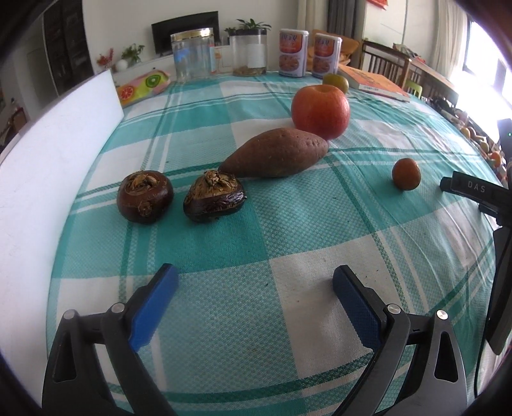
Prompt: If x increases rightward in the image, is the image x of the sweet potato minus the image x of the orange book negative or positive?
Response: negative

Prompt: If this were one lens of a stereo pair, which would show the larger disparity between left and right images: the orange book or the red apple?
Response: the red apple

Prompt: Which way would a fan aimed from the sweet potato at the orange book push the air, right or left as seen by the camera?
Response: right

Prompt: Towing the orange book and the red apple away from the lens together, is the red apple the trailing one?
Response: yes

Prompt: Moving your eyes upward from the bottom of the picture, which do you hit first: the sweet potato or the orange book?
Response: the sweet potato

